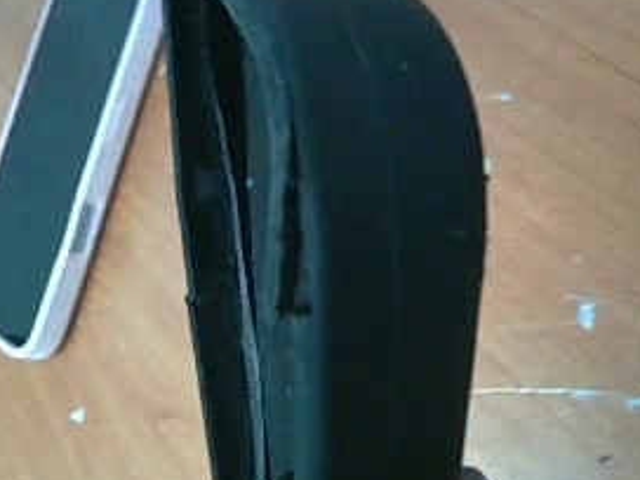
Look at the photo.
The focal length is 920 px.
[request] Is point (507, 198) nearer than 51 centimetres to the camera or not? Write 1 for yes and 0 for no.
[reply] 1
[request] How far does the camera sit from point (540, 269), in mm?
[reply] 217
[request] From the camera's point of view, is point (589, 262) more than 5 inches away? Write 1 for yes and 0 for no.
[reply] 1
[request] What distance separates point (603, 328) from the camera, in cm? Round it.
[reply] 20
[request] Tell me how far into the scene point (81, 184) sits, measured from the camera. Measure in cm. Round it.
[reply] 34
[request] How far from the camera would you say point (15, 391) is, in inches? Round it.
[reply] 14
